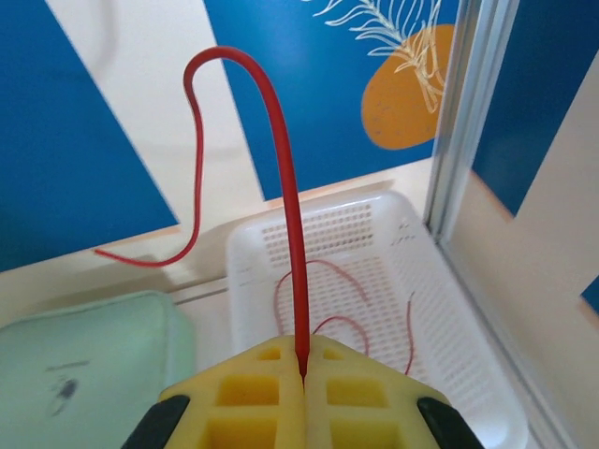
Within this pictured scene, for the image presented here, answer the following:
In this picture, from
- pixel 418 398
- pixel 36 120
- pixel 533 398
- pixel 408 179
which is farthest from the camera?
pixel 408 179

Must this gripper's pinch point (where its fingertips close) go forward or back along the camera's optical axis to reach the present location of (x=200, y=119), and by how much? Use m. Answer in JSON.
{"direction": "forward", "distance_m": 0.303}

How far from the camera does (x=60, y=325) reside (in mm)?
481

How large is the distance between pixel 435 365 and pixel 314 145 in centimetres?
31.5

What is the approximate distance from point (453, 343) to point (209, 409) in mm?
425

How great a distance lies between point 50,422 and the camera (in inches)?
16.02

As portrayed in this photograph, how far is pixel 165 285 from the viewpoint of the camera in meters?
0.61

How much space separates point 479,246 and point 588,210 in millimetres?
208

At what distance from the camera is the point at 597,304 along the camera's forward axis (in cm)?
35.6

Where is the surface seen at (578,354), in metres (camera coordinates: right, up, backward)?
(0.307, -0.143, -0.398)

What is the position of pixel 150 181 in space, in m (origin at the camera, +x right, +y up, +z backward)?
(-0.182, 0.054, -0.453)

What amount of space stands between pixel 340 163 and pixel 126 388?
38.1 centimetres

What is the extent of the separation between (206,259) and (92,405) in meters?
0.25

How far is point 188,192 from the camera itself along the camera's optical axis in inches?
18.91

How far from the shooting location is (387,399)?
2.54 inches

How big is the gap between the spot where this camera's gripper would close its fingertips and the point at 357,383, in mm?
24

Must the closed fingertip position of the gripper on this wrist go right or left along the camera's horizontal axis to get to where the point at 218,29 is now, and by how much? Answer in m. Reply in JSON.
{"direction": "left", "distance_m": 0.076}

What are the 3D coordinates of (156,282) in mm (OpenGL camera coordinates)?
(-231, -96, -600)

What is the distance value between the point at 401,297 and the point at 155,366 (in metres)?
0.34

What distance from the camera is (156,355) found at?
0.44m

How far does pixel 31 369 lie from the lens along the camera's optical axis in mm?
446

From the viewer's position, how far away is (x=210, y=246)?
56.8cm

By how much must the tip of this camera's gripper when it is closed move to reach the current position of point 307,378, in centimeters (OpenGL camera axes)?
(0.1, 0.4, 2.4)

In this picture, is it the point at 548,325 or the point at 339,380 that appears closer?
the point at 339,380

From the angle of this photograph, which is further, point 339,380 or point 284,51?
point 284,51

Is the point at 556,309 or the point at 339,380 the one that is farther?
the point at 556,309

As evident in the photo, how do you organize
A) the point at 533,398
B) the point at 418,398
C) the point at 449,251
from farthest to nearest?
1. the point at 449,251
2. the point at 533,398
3. the point at 418,398
